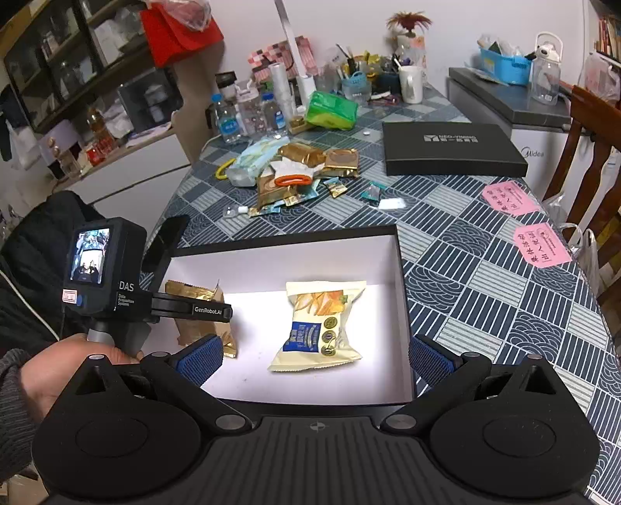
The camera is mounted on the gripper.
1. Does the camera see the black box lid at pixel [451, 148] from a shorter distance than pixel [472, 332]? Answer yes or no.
No
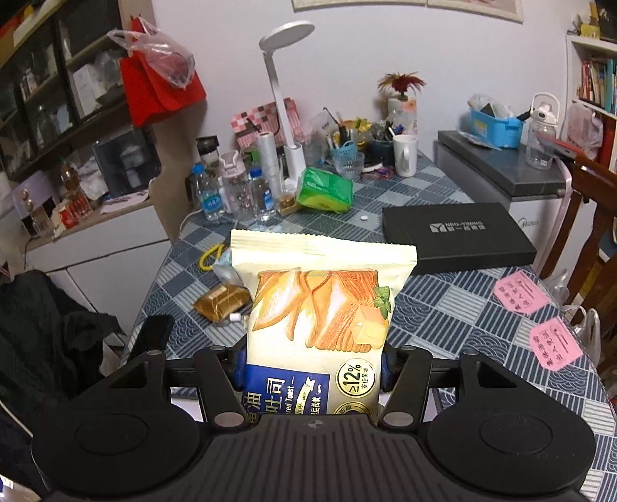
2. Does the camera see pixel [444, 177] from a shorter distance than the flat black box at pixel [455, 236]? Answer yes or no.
No
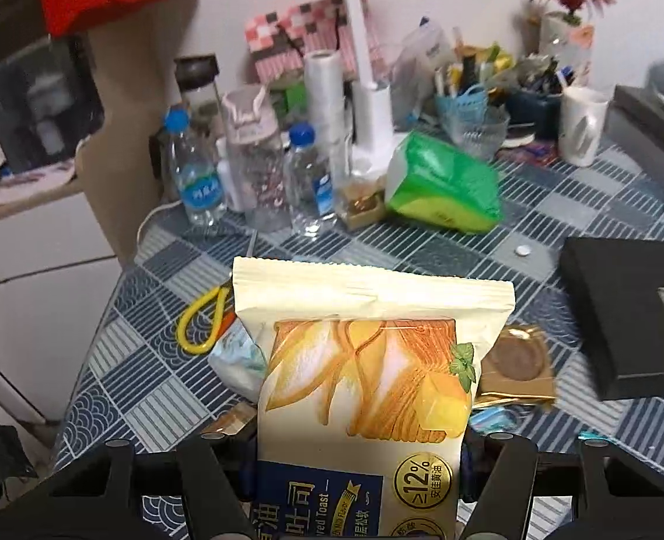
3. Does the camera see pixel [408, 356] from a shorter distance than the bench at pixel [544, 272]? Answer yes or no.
Yes
